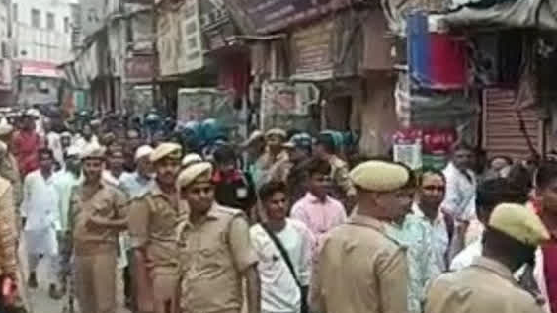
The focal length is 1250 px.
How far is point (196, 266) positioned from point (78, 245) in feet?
8.93

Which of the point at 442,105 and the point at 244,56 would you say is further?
the point at 244,56

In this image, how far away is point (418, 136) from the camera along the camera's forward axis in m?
12.5

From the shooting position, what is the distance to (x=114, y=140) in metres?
14.8

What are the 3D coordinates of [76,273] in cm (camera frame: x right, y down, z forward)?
(-154, 89, 945)

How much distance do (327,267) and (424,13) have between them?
20.3ft

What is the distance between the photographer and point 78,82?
215 ft

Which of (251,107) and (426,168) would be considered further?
(251,107)

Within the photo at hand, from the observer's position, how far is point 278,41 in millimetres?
21232

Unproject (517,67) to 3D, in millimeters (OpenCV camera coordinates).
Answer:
(2034, -757, 10769)

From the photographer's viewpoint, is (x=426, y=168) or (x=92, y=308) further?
(x=426, y=168)

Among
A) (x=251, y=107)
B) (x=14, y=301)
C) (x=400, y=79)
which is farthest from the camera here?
(x=251, y=107)

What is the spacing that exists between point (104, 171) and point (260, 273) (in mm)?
2917

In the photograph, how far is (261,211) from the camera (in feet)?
26.0

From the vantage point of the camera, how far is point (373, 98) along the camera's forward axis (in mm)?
16546

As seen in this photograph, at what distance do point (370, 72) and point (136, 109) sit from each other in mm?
23403

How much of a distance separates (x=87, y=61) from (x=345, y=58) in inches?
1724

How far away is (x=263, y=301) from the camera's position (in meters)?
7.45

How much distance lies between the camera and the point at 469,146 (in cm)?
1131

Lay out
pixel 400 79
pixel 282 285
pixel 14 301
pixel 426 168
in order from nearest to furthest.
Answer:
1. pixel 282 285
2. pixel 14 301
3. pixel 426 168
4. pixel 400 79

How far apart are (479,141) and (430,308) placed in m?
7.90

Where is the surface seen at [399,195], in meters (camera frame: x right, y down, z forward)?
(0.57, 0.19, 5.97)

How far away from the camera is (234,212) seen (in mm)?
6892
